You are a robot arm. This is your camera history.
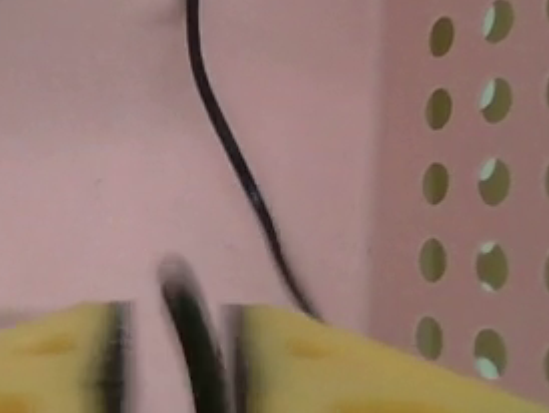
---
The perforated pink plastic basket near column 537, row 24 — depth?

That's 13.5 centimetres.

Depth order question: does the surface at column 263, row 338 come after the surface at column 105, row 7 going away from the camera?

no

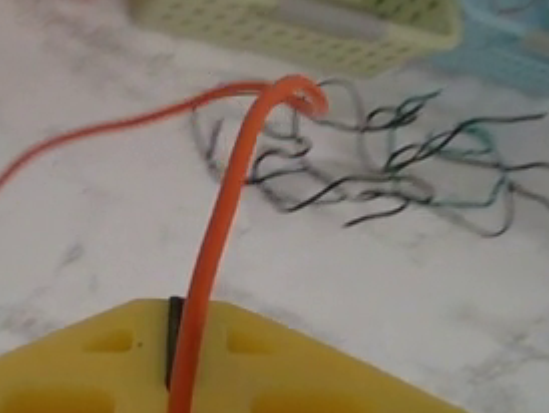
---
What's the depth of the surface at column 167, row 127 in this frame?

Estimated at 47.4 centimetres.

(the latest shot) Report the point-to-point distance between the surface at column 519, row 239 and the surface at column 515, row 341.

I'd say 7.9 centimetres.

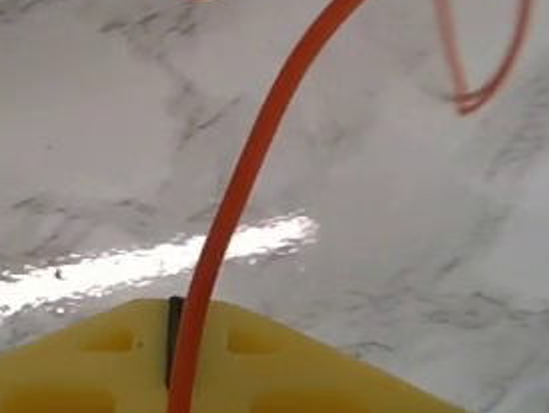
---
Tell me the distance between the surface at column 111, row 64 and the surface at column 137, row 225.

It's about 3.6 centimetres.

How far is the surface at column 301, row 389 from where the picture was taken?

The depth is 7.4 centimetres.

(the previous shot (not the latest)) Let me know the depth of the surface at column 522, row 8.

Roughly 71.0 centimetres.

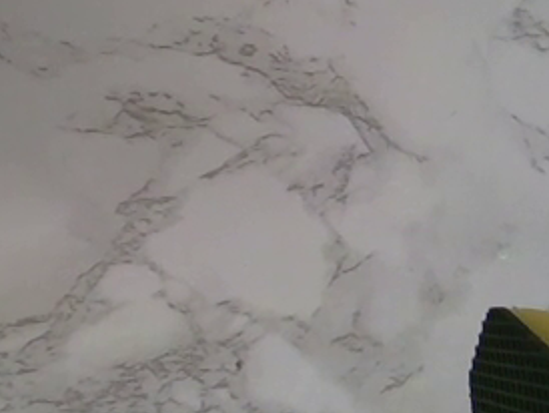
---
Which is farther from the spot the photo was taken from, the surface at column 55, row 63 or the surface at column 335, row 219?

The surface at column 335, row 219 is further away.

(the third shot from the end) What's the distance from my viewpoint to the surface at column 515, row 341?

Approximately 58.8 centimetres.

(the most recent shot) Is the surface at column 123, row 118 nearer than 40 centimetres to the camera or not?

yes

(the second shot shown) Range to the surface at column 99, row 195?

It's roughly 43.7 centimetres from the lens.

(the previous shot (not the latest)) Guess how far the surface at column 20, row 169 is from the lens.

Around 15.5 centimetres.

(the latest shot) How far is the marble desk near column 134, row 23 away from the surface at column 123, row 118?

The distance is about 2.8 centimetres.

